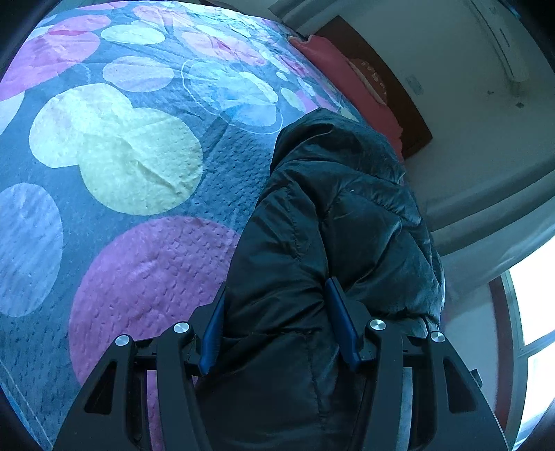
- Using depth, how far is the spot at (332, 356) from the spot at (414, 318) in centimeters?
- The distance from the spot at (332, 356) to the spot at (414, 318) is 6.3 cm.
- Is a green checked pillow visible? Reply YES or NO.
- NO
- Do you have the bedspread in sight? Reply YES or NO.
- YES
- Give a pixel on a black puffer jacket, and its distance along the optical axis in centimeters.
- (330, 226), 12.5 cm
